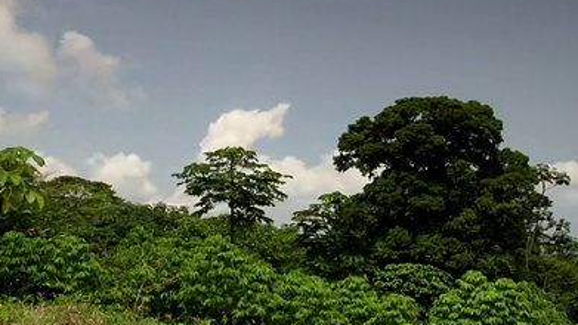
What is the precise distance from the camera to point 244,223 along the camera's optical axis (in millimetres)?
14772

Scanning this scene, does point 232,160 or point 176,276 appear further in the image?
point 232,160

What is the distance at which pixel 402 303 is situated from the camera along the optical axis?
11.7 meters

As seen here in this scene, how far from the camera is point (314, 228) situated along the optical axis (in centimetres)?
1699

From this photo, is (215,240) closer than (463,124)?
Yes

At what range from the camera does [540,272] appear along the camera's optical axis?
79.7 feet

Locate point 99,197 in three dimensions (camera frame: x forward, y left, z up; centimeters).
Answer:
(2518, 770, -142)

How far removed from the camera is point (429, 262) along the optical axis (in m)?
17.5

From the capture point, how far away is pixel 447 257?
58.3 feet

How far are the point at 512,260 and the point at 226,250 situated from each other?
12151 millimetres

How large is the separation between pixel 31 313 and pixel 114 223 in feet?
48.2

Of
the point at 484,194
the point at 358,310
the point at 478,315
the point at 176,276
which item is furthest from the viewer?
the point at 484,194

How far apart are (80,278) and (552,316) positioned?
1354cm

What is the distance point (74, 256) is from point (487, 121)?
14682mm

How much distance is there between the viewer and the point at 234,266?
345 inches

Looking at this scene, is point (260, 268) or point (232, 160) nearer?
point (260, 268)

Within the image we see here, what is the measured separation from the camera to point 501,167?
20.1m

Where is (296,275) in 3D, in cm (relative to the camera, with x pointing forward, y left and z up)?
(968, -10, -172)

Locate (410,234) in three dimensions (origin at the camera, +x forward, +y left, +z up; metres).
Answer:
(18.39, -3.46, -2.05)

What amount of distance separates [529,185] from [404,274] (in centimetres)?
516

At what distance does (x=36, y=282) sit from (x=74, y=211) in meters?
14.4

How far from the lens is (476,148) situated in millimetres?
20071

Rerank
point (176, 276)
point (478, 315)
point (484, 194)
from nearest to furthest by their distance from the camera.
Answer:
point (176, 276), point (478, 315), point (484, 194)
